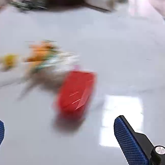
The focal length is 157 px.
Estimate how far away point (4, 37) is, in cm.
49.6
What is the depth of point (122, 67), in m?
0.289
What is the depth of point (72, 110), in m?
0.201
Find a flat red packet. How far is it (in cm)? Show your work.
Location: (75, 92)
Endpoints: (59, 89), (89, 101)
Apparent size = √((89 - 59)² + (101 - 89)²) = 32 px
Actual size ≈ 4.7 cm
Distance = focal length × actual size / apparent size = 157 × 4.7 / 32 = 23.1 cm
